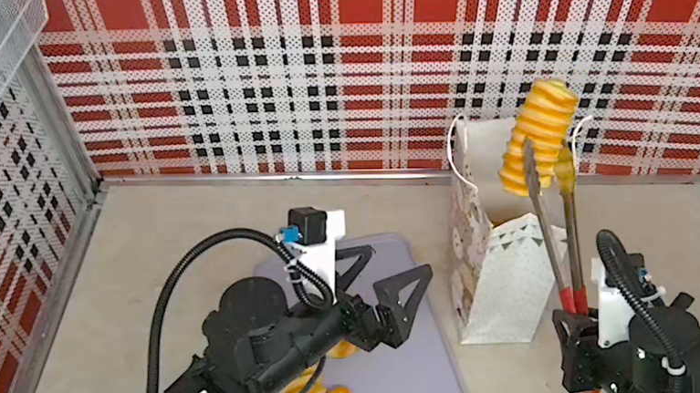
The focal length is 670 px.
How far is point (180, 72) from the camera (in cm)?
110.6
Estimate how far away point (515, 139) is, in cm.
81.6
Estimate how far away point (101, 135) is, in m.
1.189
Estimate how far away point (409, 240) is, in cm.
113.0
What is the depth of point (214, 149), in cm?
124.5
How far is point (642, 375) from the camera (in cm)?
57.1
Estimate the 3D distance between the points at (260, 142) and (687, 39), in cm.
74.1
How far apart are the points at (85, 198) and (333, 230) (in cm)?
81.6
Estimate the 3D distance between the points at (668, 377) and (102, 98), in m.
0.992
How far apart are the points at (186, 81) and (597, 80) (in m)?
0.693
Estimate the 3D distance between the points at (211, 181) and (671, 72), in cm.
84.2
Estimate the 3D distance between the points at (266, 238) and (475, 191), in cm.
32.3
